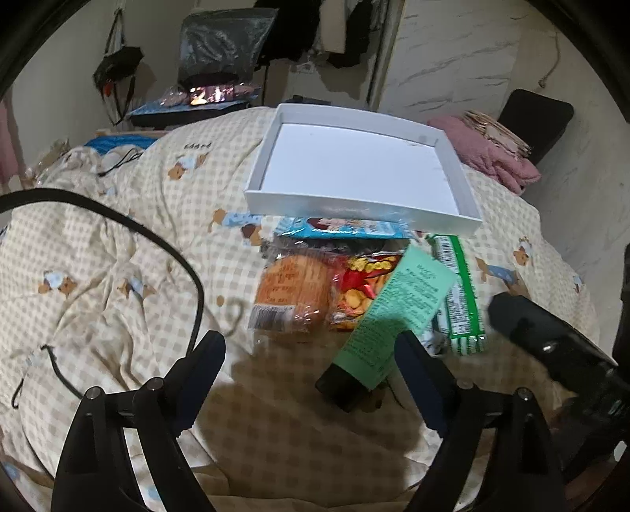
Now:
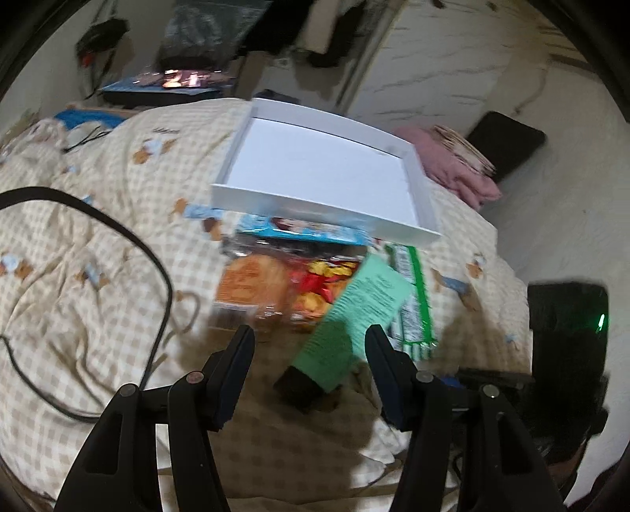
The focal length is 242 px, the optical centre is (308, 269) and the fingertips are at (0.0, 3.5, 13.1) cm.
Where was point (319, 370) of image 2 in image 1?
[360, 368]
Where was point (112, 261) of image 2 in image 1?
[156, 272]
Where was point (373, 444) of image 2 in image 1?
[417, 445]
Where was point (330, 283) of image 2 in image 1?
[372, 278]
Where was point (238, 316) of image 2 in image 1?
[276, 317]
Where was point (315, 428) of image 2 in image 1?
[356, 428]
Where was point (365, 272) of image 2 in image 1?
[407, 265]
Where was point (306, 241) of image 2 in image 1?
[345, 239]
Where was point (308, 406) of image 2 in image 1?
[350, 405]
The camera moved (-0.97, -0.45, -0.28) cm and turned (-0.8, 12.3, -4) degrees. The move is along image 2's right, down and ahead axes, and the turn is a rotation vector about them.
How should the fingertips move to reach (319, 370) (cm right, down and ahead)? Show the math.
Match in image 1: (360, 368)
Lens distortion: too large to triangulate
Depth ≈ 14.6 cm
Right of the camera ≈ 0.7 cm
Down from the camera ≈ 6.5 cm
Offset = (right, down, depth) - fingertips = (0.7, 6.5, 14.6) - (0.0, 3.5, 13.1) = (0.7, 3.0, 1.5) cm
Is that point where the fingertips would close? no
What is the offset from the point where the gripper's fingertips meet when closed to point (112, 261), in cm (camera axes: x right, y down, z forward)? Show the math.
Match in image 1: (156, 272)
Lens distortion: too large to triangulate
Depth ≈ 20.1 cm
Right of the camera ≈ -21.5 cm
Down from the camera ≈ -0.9 cm
Offset = (right, down, depth) - fingertips = (-21.5, -0.9, 20.1) - (0.0, 3.5, 13.1) = (-21.5, -4.4, 7.0) cm
Is that point where the fingertips would close? no
